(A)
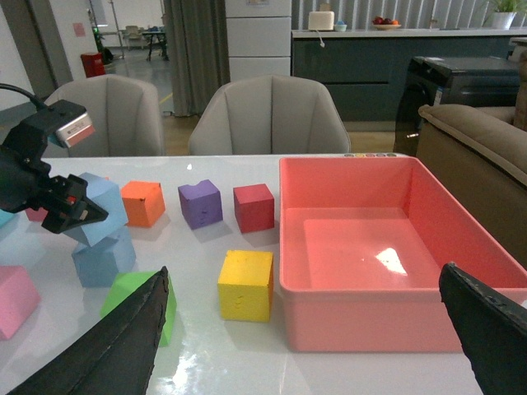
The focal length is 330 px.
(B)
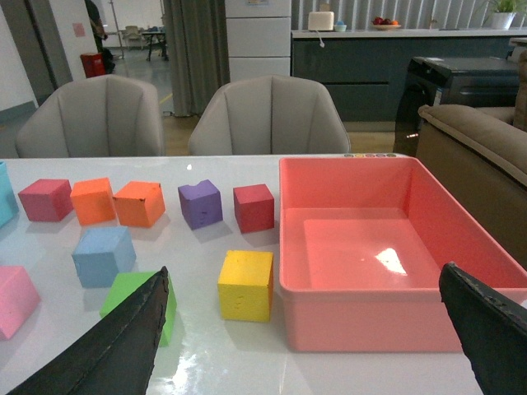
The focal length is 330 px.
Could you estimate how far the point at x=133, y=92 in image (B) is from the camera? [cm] Around 99.7 cm.
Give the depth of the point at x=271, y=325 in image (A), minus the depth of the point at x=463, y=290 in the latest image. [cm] 31.4 cm.
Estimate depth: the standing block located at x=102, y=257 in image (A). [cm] Around 43.4 cm.
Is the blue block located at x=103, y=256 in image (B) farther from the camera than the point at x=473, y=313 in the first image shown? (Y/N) Y.
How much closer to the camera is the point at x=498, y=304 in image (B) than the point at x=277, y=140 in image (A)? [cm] 97.3 cm.
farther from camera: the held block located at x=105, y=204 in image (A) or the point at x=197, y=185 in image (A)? The point at x=197, y=185 in image (A).
